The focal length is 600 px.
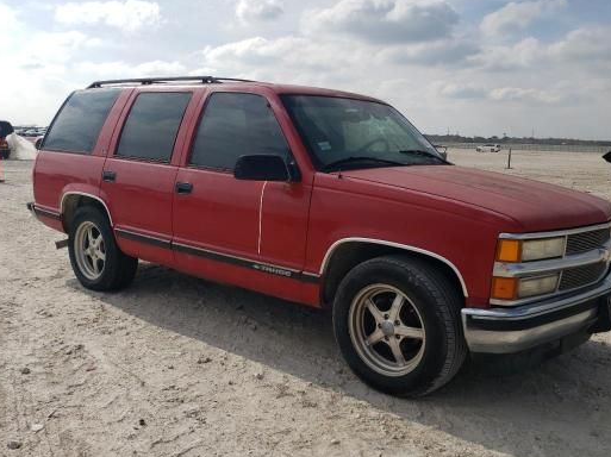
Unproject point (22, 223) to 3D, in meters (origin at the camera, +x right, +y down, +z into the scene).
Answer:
(-4.56, -0.08, 9.80)

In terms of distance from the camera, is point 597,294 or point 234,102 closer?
point 597,294

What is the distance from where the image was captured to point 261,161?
12.6 ft

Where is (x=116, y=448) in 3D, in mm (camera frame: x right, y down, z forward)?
(-963, 1119, 3054)

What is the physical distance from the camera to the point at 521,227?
313cm

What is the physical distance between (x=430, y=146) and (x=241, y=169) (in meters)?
1.94

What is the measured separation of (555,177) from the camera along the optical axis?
25.2 m

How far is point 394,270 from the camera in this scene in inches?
136

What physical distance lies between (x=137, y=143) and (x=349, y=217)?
7.88ft

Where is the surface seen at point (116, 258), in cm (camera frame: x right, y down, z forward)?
(-174, 28, 555)

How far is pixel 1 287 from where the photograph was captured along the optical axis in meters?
5.90

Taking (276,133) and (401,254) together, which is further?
(276,133)

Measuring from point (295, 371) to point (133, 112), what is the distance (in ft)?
9.30

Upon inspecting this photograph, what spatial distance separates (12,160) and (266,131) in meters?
26.8

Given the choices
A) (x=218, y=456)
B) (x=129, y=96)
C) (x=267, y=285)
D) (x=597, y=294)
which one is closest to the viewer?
(x=218, y=456)

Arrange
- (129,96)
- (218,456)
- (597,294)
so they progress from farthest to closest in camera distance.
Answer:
(129,96) → (597,294) → (218,456)

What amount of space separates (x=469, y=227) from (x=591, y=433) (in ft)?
4.47

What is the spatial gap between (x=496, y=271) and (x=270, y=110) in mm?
2041

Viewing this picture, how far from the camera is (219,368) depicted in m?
4.07

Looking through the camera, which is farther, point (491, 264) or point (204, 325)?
point (204, 325)

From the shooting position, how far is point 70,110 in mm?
6129

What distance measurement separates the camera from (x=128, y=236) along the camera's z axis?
17.2 ft

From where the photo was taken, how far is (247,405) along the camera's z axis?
3.55m
